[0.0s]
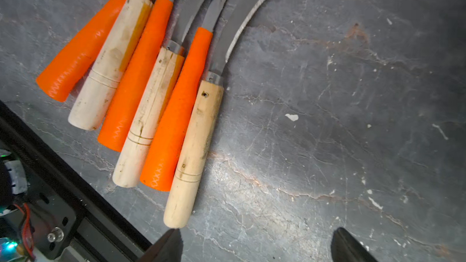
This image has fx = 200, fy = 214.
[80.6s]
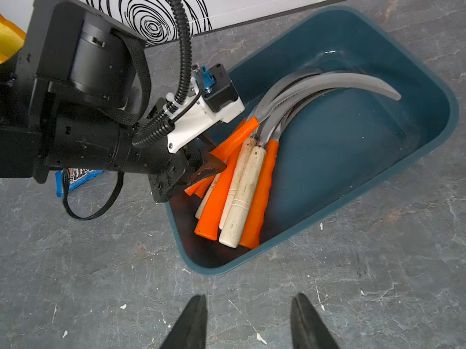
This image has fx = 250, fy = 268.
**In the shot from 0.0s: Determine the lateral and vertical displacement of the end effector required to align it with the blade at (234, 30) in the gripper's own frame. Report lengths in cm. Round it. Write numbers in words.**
Two centimetres to the left / eight centimetres up

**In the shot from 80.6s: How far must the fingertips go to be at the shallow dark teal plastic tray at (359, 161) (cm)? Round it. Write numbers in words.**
Twenty-nine centimetres

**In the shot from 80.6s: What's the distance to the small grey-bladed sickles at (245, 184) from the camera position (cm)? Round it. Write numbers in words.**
Thirty-one centimetres

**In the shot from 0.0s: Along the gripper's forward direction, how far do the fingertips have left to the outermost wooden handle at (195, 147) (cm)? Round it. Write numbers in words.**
Eight centimetres

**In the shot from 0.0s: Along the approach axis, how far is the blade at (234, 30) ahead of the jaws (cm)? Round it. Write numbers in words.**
Thirteen centimetres

